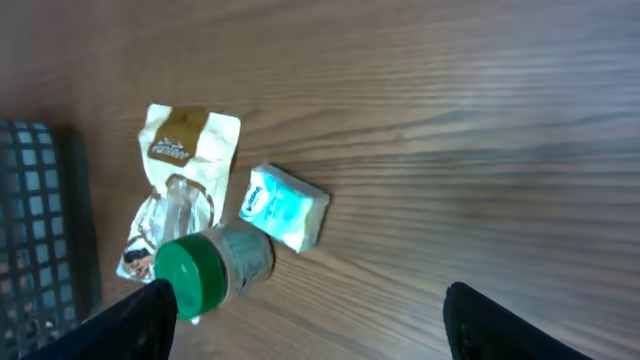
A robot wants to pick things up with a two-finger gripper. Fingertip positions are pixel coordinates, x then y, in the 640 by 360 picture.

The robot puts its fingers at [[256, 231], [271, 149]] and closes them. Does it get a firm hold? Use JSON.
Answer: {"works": false, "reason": "blocked"}

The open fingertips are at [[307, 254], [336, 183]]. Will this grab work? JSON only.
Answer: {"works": true}

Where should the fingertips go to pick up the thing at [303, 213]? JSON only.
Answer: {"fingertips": [[307, 263], [329, 169]]}

